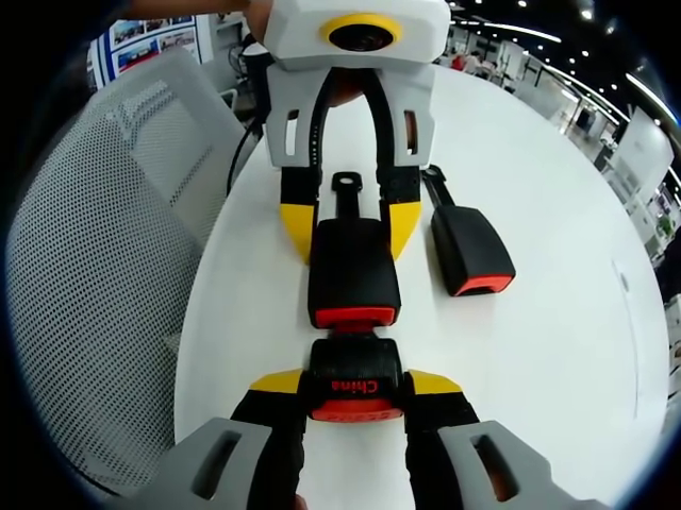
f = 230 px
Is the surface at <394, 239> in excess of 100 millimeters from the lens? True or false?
true

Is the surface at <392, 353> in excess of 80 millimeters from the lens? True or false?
true

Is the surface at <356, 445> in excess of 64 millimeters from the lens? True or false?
true

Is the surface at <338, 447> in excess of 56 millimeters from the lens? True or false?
true

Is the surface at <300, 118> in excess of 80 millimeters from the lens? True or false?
true

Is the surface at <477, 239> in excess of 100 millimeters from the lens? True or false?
true

